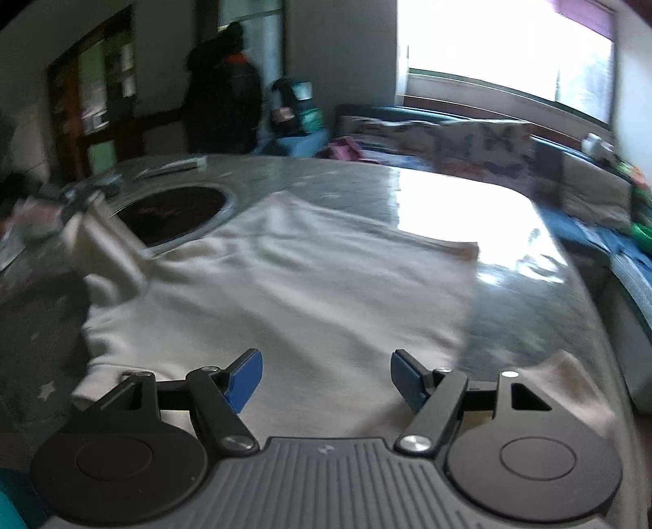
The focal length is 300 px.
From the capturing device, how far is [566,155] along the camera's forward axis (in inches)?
52.10

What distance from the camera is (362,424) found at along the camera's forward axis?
0.506 feet

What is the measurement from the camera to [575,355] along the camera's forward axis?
194 millimetres

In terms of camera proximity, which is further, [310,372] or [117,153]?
[117,153]

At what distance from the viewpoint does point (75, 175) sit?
2476 millimetres

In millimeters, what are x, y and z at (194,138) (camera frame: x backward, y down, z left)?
(-1627, -905, 817)

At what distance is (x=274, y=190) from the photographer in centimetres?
47.3

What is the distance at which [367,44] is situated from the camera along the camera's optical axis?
1494 millimetres

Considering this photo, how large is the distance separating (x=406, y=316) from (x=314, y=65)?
2067mm

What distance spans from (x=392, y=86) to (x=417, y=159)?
1.865 ft

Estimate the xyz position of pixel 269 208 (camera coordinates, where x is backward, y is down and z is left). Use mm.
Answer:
(-388, -98, 74)

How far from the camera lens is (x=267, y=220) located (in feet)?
1.20

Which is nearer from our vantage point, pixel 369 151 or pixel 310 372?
pixel 310 372

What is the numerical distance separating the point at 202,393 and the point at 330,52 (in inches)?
85.21

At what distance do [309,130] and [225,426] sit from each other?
166.0cm

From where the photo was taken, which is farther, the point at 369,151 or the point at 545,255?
the point at 369,151

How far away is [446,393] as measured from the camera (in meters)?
0.08

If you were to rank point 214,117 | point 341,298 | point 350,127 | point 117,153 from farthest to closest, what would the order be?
1. point 117,153
2. point 350,127
3. point 214,117
4. point 341,298

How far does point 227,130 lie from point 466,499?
1.85 metres

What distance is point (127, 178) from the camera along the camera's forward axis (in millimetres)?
622

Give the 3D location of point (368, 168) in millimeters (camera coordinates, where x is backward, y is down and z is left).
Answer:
(-571, -226, -86)

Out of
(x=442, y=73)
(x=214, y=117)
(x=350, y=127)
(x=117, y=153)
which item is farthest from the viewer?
(x=117, y=153)

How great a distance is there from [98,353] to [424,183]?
1.753ft
